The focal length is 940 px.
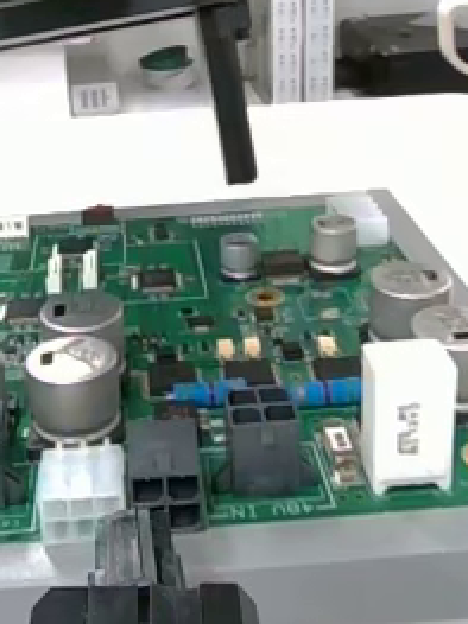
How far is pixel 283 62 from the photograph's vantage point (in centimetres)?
239.4

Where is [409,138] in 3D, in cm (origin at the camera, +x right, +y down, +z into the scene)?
(15.1, -15.1, 80.6)

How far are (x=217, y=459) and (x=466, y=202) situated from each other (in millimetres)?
533

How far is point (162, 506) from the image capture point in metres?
0.160

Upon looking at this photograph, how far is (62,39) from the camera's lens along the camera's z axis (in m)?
0.282

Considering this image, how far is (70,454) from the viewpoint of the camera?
16.9cm

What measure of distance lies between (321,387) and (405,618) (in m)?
0.047

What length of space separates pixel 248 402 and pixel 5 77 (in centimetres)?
224.3

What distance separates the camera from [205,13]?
0.283m

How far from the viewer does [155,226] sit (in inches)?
10.91

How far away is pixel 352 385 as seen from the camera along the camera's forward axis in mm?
197

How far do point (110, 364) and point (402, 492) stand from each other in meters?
0.060

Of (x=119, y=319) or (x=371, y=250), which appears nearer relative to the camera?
(x=119, y=319)

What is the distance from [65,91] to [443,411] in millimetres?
2276

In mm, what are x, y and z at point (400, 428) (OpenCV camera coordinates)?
(29, 20, 169)

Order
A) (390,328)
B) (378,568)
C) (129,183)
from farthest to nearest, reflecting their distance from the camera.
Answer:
(129,183)
(390,328)
(378,568)

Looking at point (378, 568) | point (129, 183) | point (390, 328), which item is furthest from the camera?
point (129, 183)

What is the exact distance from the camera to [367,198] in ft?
0.921

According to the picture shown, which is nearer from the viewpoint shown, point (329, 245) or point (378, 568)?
point (378, 568)

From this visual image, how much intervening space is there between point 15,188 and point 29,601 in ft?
1.948

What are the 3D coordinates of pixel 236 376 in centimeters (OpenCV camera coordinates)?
(0.0, 1.3, 20.6)

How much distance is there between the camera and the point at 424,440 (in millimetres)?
170

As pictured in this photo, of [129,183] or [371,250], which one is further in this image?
[129,183]
